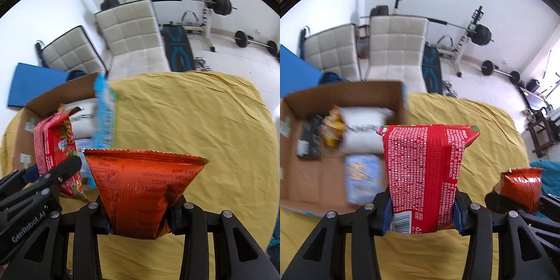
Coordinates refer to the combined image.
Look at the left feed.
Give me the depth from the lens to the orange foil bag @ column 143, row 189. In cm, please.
about 6.6 centimeters
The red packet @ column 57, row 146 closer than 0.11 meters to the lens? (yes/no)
no
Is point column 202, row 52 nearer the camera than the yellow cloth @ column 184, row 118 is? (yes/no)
no
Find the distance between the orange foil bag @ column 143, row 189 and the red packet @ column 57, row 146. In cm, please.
about 12.8 centimeters
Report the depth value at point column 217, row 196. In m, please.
about 0.232 meters
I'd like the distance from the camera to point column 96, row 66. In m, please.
about 0.832 meters
